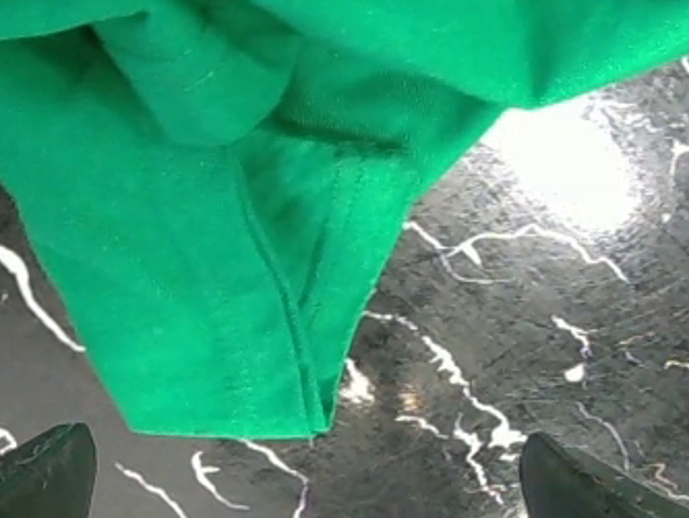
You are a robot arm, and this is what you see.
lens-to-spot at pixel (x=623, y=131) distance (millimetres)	237
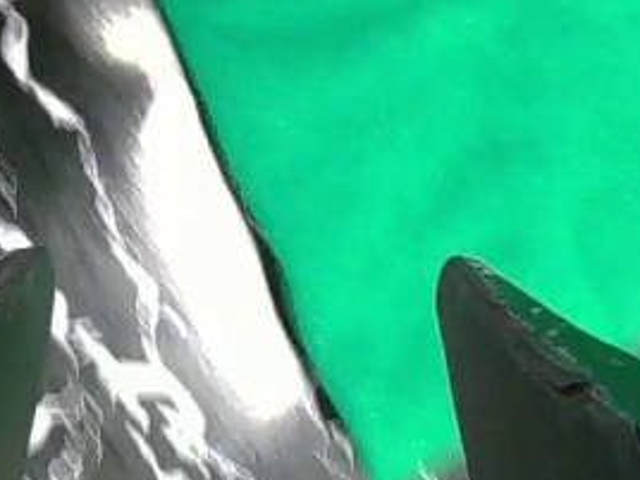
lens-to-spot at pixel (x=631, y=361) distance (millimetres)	105
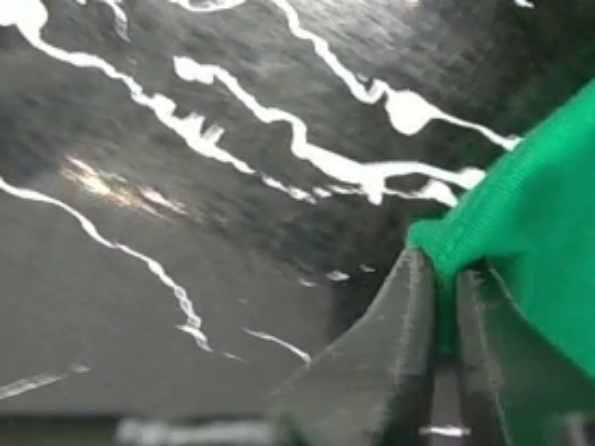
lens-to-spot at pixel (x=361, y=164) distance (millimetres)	150
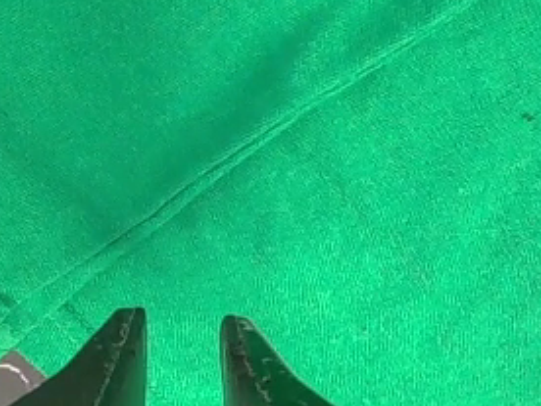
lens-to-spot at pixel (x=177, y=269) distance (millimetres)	173
